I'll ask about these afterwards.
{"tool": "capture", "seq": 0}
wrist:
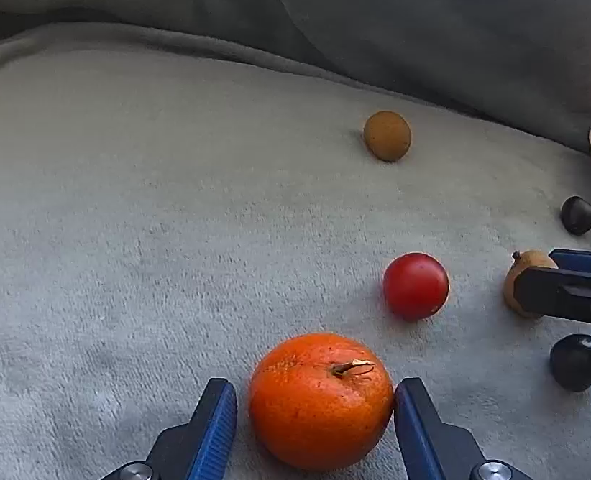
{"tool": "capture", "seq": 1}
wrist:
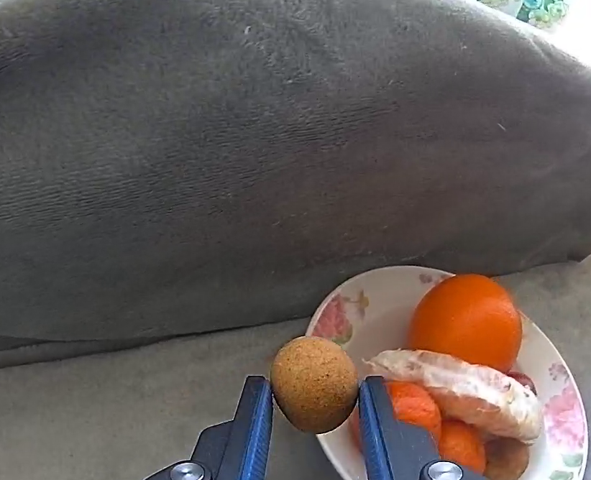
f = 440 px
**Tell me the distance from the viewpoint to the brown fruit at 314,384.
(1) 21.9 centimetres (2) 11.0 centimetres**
(2)

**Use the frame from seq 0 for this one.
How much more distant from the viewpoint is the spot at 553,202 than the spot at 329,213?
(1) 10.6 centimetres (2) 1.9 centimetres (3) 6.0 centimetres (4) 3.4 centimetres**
(3)

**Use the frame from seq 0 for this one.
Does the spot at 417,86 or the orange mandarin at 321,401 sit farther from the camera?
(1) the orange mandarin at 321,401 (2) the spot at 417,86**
(2)

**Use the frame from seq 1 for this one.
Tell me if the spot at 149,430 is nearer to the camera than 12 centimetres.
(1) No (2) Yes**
(1)

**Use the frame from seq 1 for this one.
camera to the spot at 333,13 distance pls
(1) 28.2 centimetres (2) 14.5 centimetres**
(2)

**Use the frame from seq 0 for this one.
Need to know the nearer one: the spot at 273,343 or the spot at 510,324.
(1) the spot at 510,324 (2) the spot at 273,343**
(2)

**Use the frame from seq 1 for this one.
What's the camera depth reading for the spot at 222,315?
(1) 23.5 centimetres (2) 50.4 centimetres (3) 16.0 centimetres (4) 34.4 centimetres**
(1)

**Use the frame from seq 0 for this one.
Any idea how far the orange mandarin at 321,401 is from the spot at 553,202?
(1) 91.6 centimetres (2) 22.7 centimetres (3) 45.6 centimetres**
(2)

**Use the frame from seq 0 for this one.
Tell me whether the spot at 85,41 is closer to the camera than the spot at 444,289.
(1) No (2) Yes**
(1)

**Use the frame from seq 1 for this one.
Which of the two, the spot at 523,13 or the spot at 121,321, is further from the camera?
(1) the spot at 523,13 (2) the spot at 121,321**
(1)

